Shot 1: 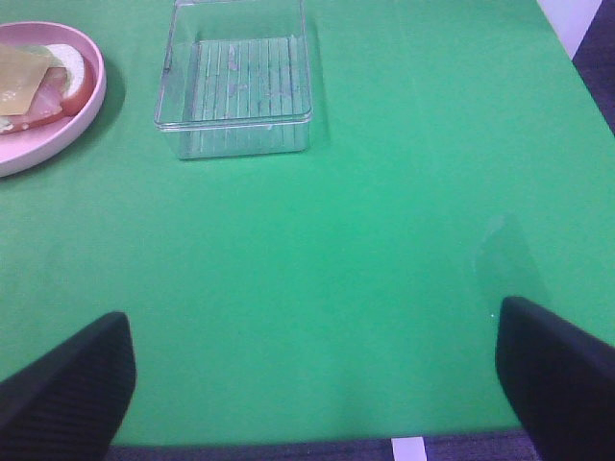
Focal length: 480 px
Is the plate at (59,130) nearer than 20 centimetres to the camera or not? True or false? false
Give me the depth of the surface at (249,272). 37.0 centimetres
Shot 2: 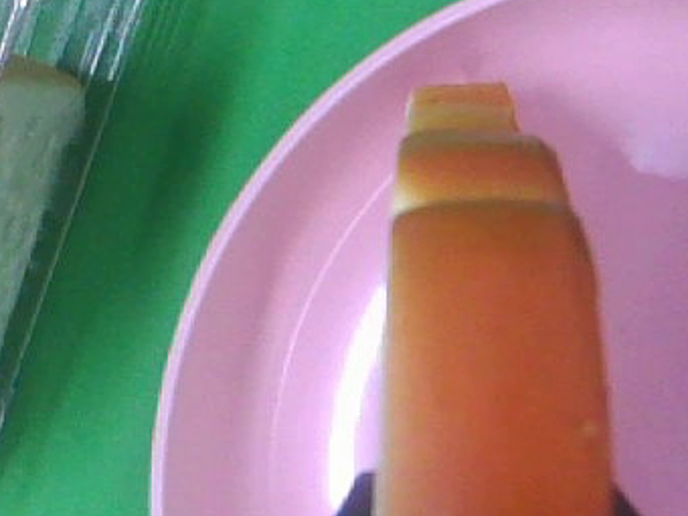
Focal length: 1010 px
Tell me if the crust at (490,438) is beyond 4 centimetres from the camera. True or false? true
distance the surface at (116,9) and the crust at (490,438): 20.8 centimetres
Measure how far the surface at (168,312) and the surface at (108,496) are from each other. 5.0 centimetres
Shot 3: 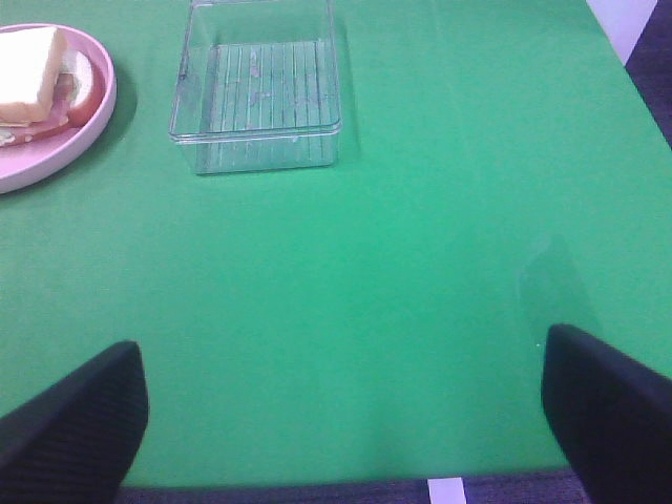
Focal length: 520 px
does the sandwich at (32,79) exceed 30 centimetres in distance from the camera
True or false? true
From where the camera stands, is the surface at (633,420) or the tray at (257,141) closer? the surface at (633,420)
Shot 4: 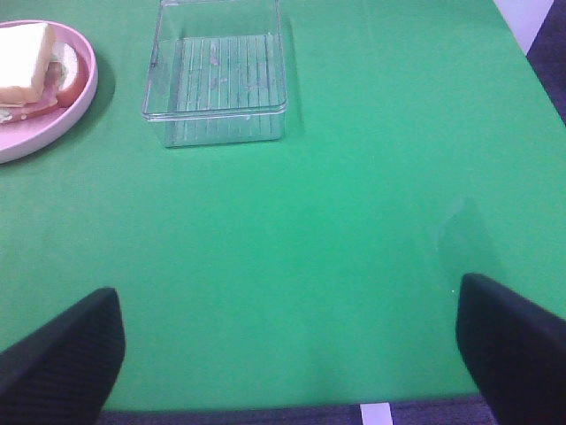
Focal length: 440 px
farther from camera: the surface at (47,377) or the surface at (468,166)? the surface at (468,166)
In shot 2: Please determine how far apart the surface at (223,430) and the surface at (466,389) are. 15.2 centimetres
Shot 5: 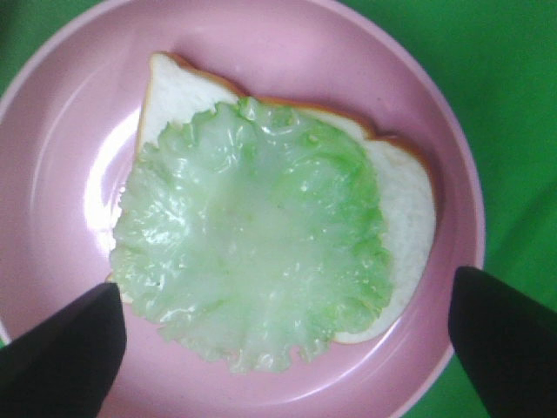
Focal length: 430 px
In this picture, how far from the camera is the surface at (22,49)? 19.3 centimetres
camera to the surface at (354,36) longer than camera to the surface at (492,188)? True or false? false
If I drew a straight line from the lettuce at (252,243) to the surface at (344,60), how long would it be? 8.3 centimetres
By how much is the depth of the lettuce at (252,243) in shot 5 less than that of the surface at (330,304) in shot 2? 4.2 centimetres
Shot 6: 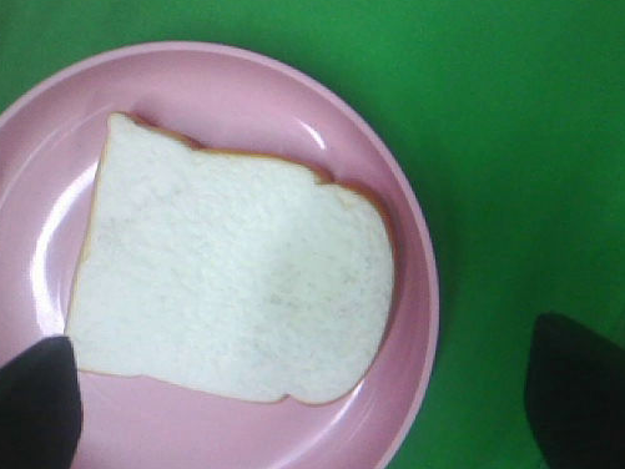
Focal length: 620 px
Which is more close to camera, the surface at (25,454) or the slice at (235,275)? the surface at (25,454)
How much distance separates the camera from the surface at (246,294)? 25.3 centimetres
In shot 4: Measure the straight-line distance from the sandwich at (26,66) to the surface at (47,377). 46.0 centimetres
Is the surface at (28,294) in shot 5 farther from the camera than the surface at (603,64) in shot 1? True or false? false
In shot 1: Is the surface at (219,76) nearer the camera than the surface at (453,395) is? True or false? false
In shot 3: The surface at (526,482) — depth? 30.3 centimetres
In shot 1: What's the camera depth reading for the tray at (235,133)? 41.2 centimetres
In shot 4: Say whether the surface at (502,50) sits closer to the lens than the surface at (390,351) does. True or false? false
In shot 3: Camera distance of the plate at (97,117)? 44.0 centimetres
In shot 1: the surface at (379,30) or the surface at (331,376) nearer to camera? the surface at (331,376)
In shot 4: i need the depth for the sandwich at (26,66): 45.5 centimetres
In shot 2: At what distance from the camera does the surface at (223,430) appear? 22.1 centimetres
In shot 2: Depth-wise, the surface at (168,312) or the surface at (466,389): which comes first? the surface at (466,389)
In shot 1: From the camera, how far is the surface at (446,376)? 32.4 centimetres
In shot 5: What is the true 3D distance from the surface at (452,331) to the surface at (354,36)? 10.8 centimetres
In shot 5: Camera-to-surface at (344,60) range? 17.6 centimetres
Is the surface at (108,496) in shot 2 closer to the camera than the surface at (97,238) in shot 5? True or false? false
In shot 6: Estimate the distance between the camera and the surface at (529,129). 27.9 centimetres
